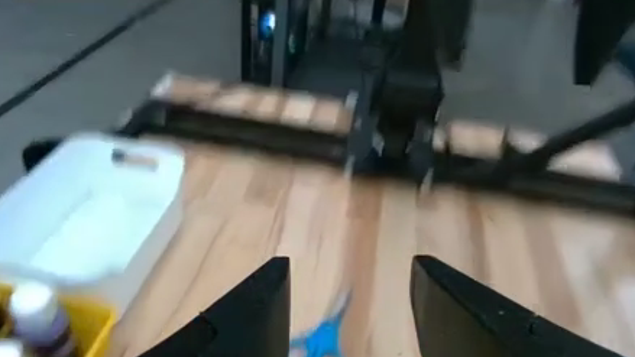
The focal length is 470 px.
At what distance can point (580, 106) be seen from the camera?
275.9 cm

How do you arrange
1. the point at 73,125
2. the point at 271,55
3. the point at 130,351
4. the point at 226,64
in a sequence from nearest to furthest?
the point at 130,351
the point at 73,125
the point at 271,55
the point at 226,64

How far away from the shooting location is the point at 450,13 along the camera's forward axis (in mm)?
190

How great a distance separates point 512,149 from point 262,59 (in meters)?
2.06

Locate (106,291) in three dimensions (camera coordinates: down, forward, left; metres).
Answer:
(0.096, 0.391, 0.179)

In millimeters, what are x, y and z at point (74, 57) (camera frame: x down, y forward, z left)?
(-724, 2802, 1450)

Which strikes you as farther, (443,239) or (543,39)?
(543,39)

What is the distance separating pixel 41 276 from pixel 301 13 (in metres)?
2.40

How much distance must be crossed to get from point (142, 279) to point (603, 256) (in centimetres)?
53.4

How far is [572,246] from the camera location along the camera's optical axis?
57.8 cm

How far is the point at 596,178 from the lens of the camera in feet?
2.20

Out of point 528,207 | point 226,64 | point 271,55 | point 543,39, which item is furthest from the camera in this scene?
point 543,39

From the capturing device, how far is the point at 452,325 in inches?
3.22

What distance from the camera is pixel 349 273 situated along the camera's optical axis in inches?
19.94

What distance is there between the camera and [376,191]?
62.9cm

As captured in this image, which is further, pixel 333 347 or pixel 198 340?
pixel 333 347

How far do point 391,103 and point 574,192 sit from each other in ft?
0.96

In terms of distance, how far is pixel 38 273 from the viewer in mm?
371

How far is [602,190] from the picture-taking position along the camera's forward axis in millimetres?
651

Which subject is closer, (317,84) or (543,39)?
(317,84)

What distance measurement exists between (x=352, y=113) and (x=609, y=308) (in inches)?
17.91

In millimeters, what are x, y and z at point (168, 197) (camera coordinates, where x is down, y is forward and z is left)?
(21, 528, 168)

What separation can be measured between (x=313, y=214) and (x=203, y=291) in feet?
0.56
